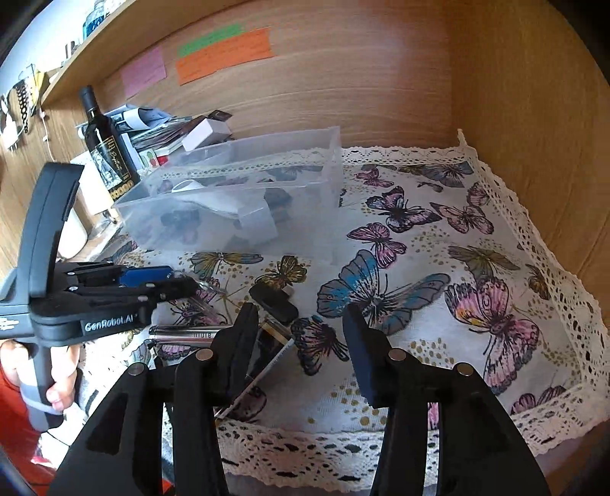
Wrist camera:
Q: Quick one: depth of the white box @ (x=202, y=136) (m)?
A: 0.364 m
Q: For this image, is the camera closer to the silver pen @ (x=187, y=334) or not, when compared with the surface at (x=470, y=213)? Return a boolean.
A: true
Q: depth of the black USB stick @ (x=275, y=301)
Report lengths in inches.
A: 6.7 in
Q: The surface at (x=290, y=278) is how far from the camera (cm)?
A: 19.0 cm
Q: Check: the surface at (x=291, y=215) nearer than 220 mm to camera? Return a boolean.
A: true
